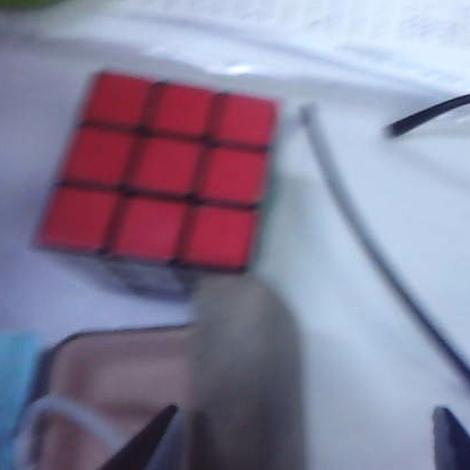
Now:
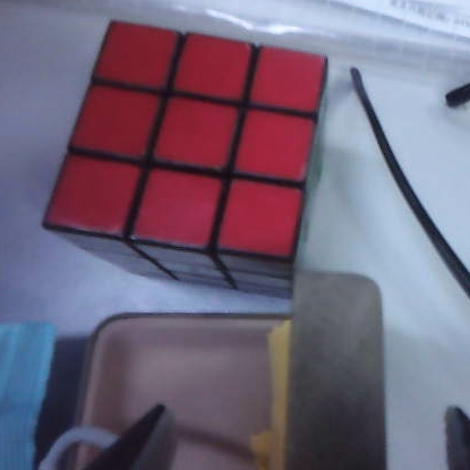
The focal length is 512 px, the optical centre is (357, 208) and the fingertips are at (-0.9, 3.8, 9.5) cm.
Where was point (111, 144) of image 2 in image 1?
[93, 176]
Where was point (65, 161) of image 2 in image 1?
[51, 190]
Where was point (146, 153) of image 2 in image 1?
[122, 183]
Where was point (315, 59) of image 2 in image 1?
[268, 103]
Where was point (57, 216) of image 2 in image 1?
[47, 237]
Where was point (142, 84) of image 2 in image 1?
[120, 125]
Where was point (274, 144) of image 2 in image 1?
[231, 174]
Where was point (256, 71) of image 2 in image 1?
[218, 114]
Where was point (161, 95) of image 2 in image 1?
[137, 135]
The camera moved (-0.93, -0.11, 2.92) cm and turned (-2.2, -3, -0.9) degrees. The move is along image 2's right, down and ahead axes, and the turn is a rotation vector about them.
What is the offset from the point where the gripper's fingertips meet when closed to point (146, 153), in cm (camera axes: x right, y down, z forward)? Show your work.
Match in image 1: (122, 183)
Lens distortion: small
Corrected for the turn = (122, 183) rotated by (2.2, 3, 0.9) degrees = (154, 161)
Parallax in x = 154 - 146 = 8 px, too small to triangulate
Estimated depth ≈ 12.1 cm
Right of the camera = (x - centre x) · depth / focal length = (146 - 357) · 12.1 / 512 = -5.0 cm
Down from the camera = (y - centre y) · depth / focal length = (153 - 208) · 12.1 / 512 = -1.3 cm
Offset = (right, down, depth) - fingertips = (-5.0, -1.3, 12.1) - (-0.9, 3.8, 9.5) = (-4.1, -5.1, 2.6) cm
Is that point where the fingertips would close? no
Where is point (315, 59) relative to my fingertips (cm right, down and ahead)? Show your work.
Match in image 1: (268, 103)
Lens distortion: small
Corrected for the turn = (268, 103) rotated by (2.2, 3, 0.9) degrees = (297, 82)
Parallax in y = 82 - 59 = 23 px
Pixels from centre = 82 - 208 = -126 px
Depth = (focal length · move down - pixels from centre · move ahead) / parallax = (512 · (-0.11) - (-126) · 2.92) / 23 = (-56.32 - (-367.92)) / 23 = 311.6 / 23 = 13.5 cm
Right of the camera = (x - centre x) · depth / focal length = (315 - 357) · 13.5 / 512 = -1.1 cm
Down from the camera = (y - centre y) · depth / focal length = (59 - 208) · 13.5 / 512 = -3.9 cm
Offset = (right, down, depth) - fingertips = (-1.1, -3.9, 13.5) - (-0.9, 3.8, 9.5) = (-0.2, -7.7, 4.0) cm
Is that point where the fingertips would close? no
